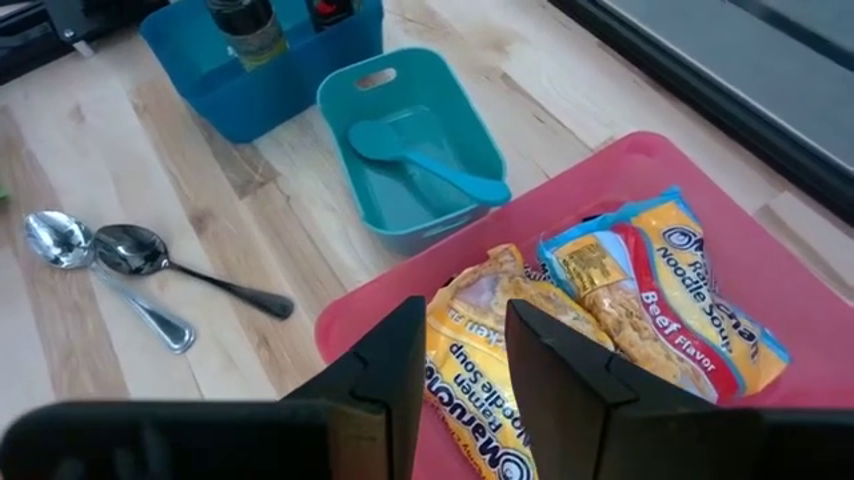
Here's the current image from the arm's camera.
Q: In gripper coordinates, how is the teal spoon at column 375, row 140 offset from the fingertips?
A: left 2.2 inches / up 0.3 inches / forward 11.0 inches
Q: Tool tip moves 2.2 inches along its heading. Still short of the red tray at column 766, row 282 afterwards? (Y/N)
A: Y
Q: If I wanted my jaws lined up with the red tray at column 766, row 282, how far would I slide sideways?
A: right 7.6 inches
Q: If the hand keeps moving straight where it points, how far until the fingertips are level with the yellow noodle packet at column 467, row 388?
A: approx. 4.3 inches
